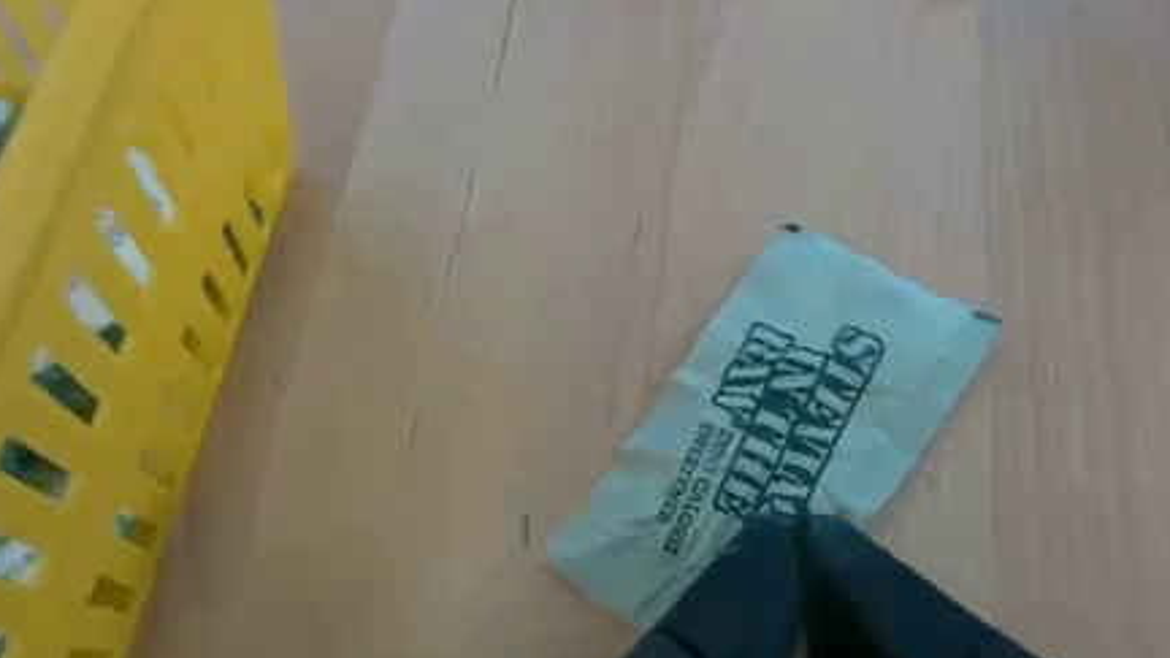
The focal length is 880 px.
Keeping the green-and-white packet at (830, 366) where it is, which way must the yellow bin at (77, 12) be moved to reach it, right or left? Right.
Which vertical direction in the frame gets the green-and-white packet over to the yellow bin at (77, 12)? Up.
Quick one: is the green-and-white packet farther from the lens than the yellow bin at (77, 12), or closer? Farther.
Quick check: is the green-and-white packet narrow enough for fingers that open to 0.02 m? Nope.
